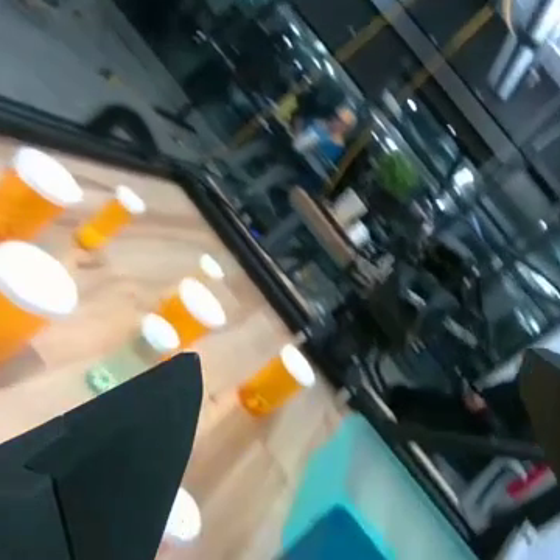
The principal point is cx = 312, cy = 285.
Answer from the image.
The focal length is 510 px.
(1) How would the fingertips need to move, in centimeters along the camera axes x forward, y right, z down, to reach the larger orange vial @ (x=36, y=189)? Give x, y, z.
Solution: (20.8, -18.5, -8.0)
